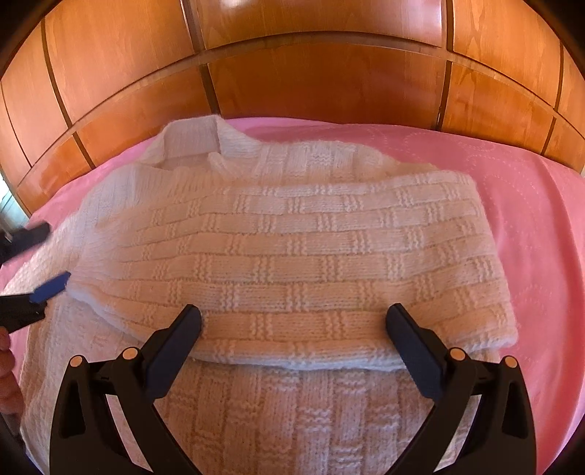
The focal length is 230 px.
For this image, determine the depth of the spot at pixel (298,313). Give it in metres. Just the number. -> 0.113
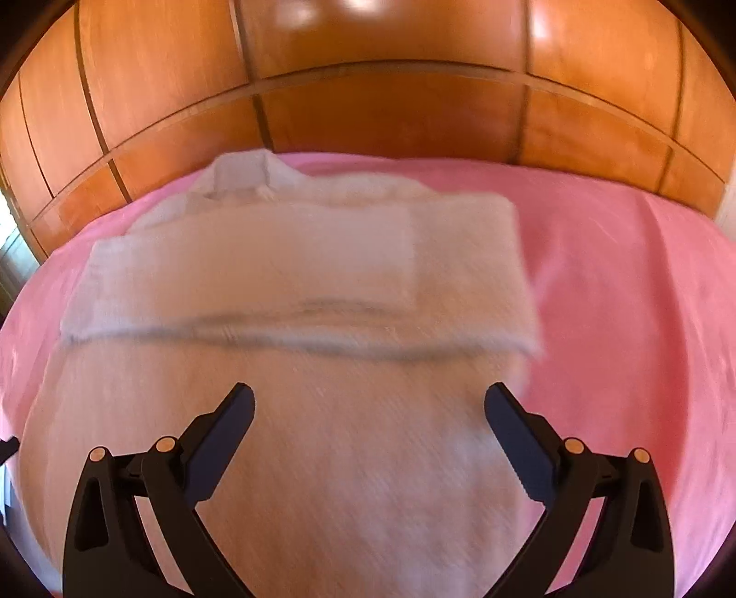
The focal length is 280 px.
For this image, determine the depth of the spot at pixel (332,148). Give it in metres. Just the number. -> 0.380
